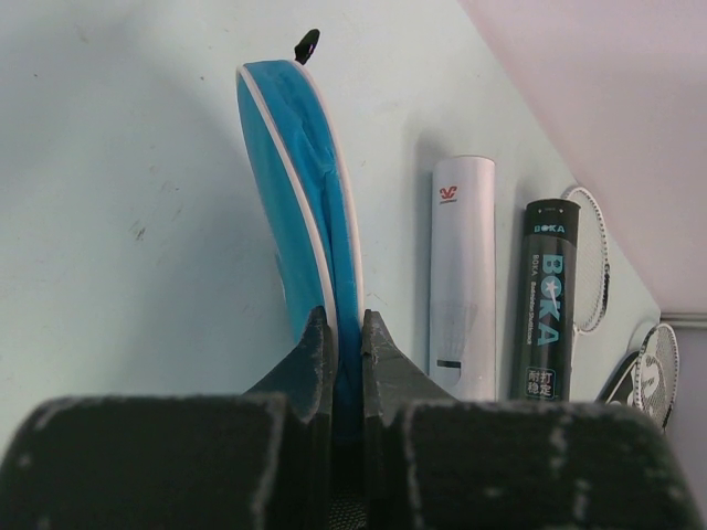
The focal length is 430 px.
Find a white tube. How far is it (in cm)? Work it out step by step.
Position in the image: (462, 273)
Edges: (431, 278), (494, 278)
Size in the image = 494 − 431 = 63 px
Physical size ≈ 6.2 cm
Distance from the camera = focal length × physical size / size in the image = 430 × 6.2 / 63 = 42.3 cm
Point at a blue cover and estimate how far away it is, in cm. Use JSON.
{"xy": [291, 144], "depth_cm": 14.1}
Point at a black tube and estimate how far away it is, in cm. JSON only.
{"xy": [548, 258], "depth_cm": 53.8}
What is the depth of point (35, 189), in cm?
25.2
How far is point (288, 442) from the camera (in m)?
0.039
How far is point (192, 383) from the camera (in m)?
0.302
